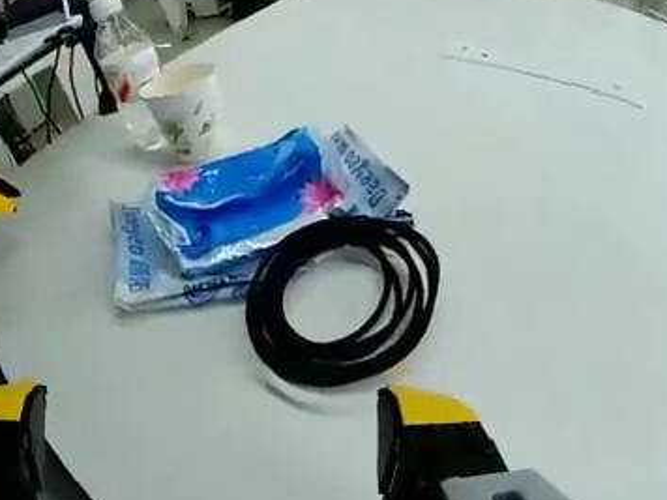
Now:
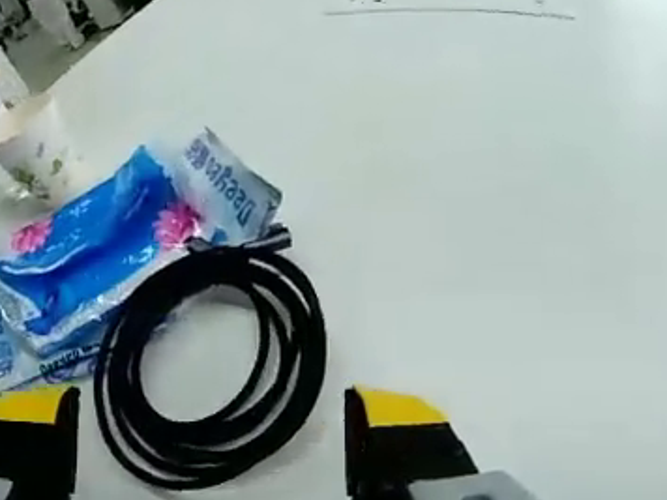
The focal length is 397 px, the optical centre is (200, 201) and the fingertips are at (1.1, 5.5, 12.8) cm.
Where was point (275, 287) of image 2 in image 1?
[402, 253]
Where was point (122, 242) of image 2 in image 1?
[270, 199]
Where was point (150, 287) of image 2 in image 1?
[295, 238]
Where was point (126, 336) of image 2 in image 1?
[276, 269]
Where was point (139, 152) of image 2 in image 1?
[301, 131]
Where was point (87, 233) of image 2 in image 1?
[243, 185]
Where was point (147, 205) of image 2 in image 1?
[299, 173]
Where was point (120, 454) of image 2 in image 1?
[263, 358]
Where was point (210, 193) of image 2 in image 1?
[349, 177]
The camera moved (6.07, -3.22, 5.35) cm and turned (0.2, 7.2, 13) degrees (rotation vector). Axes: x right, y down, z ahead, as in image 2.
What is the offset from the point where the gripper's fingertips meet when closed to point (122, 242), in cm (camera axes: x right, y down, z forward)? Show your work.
Match in image 1: (270, 199)
Lens distortion: small
Corrected for the turn = (270, 199) rotated by (-0.2, -7.2, -13) degrees = (218, 191)
Parallax in x = 218 - 122 = 96 px
Pixels from centre = 218 - 200 = 18 px
Depth = (focal length × move right - pixels from centre × move ahead) / parallax = (397 × 6.07 - 18 × 5.35) / 96 = (2409.79 - 96.3) / 96 = 2313.49 / 96 = 24.1 cm
Right of the camera = (x - centre x) × depth / focal length = (122 - 200) × 24.1 / 397 = -4.7 cm
Down from the camera = (y - centre y) × depth / focal length = (242 - 201) × 24.1 / 397 = 2.5 cm
From the fingertips = (right, down, depth) - fingertips = (-4.7, 2.5, 24.1) - (1.1, 5.5, 12.8) = (-5.8, -3.0, 11.3) cm
Between the fingers? no
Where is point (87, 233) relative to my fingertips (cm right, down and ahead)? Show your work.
Match in image 1: (243, 185)
Lens distortion: small
Corrected for the turn = (243, 185) rotated by (-0.2, -7.2, -13) degrees = (189, 183)
Parallax in x = 189 - 87 = 102 px
Pixels from centre = 189 - 200 = -11 px
Depth = (focal length × move right - pixels from centre × move ahead) / parallax = (397 × 6.07 - (-11) × 5.35) / 102 = (2409.79 - (-58.85)) / 102 = 2468.64 / 102 = 24.2 cm
Right of the camera ≈ -7.2 cm
Down from the camera ≈ 2.0 cm
From the fingertips = (right, down, depth) - fingertips = (-7.2, 2.0, 24.2) - (1.1, 5.5, 12.8) = (-8.3, -3.5, 11.4) cm
Between the fingers? no
